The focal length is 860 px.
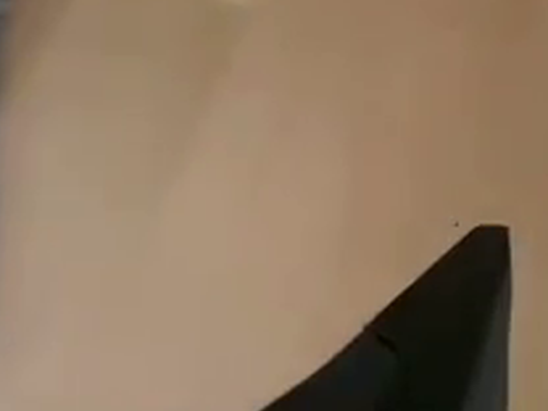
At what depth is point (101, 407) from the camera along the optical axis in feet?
0.694

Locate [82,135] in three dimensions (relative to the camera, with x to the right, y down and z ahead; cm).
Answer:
(-4.9, -1.9, 24.2)

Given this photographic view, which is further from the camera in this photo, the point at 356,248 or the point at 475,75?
the point at 475,75

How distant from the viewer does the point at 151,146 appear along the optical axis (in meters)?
0.245

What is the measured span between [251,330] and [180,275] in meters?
0.023

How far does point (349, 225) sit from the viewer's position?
0.801 ft

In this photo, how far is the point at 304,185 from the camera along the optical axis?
24.8 cm

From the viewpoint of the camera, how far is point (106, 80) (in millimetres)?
251

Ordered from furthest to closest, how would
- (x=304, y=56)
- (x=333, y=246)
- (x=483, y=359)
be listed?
1. (x=304, y=56)
2. (x=333, y=246)
3. (x=483, y=359)

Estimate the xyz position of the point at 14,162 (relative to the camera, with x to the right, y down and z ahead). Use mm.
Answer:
(-64, -12, 235)

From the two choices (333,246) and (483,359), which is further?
(333,246)

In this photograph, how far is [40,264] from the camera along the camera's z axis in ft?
0.736

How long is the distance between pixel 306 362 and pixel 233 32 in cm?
10.4

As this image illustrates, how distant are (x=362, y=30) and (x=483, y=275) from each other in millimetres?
202

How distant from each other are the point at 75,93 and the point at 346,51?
0.269 feet

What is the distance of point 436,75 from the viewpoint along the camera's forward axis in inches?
10.85

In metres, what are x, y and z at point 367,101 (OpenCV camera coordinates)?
(0.029, -0.032, 0.266)

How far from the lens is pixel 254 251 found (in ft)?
0.772

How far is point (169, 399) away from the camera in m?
0.215

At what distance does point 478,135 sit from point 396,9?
0.054 meters

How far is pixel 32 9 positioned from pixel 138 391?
11.4cm

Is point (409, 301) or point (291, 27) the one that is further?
point (291, 27)

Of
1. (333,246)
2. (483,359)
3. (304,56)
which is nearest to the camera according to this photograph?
(483,359)
